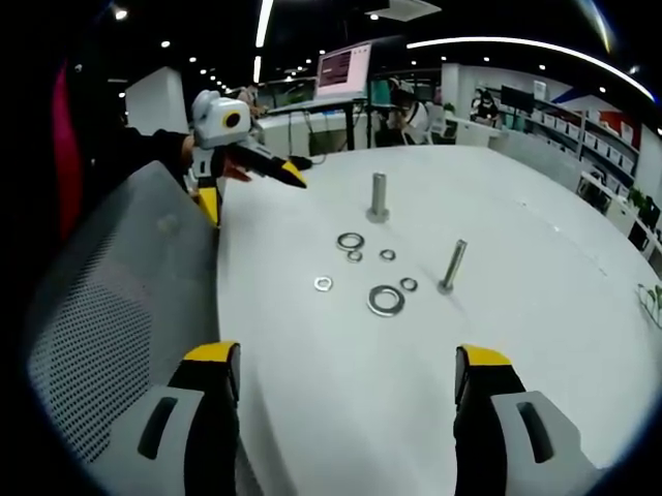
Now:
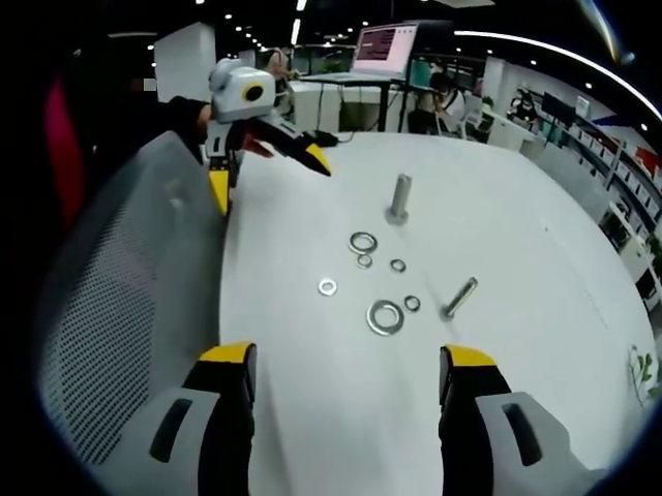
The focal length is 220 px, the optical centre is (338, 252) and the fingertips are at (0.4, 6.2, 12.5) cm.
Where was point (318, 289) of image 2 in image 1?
[313, 287]
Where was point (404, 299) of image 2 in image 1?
[400, 281]
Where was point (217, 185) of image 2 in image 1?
[207, 199]
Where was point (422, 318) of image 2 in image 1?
[422, 296]
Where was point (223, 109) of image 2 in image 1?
[206, 135]
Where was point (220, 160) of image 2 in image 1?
[207, 179]
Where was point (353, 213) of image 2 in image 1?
[335, 218]
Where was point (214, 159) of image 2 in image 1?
[202, 179]
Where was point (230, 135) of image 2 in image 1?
[213, 160]
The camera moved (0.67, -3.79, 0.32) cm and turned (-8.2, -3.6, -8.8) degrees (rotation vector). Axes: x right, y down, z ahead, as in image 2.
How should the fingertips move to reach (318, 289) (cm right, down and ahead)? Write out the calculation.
In image 1: (313, 287)
Lens distortion: small
Without the rotation = (313, 287) rotated by (8.2, 3.6, 8.8) degrees = (325, 252)
Parallax in y = 252 - 289 = -37 px
Pixels from centre = 252 - 252 = 0 px
Depth = (focal length · move down - pixels from centre · move ahead) / parallax = (220 · (-3.79) - 0 · 0.32) / (-37) = (-833.8 - 0) / (-37) = -833.8 / (-37) = 22.5 cm
Right of the camera ≈ -2.2 cm
Down from the camera ≈ 3.9 cm
Offset = (right, down, depth) - fingertips = (-2.2, 3.9, 22.5) - (0.4, 6.2, 12.5) = (-2.6, -2.3, 10.0) cm
Between the fingers? no
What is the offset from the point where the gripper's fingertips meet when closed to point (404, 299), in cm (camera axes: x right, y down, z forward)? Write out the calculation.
In image 1: (400, 281)
Lens distortion: small
Without the rotation = (400, 281) rotated by (8.2, 3.6, 8.8) degrees = (412, 260)
Parallax in y = 260 - 299 = -39 px
Pixels from centre = 260 - 252 = 8 px
Depth = (focal length · move down - pixels from centre · move ahead) / parallax = (220 · (-3.79) - 8 · 0.32) / (-39) = (-833.8 - 2.56) / (-39) = -836.36 / (-39) = 21.4 cm
Right of the camera ≈ 6.8 cm
Down from the camera ≈ 4.8 cm
Offset = (right, down, depth) - fingertips = (6.8, 4.8, 21.4) - (0.4, 6.2, 12.5) = (6.4, -1.4, 8.9) cm
Between the fingers? no
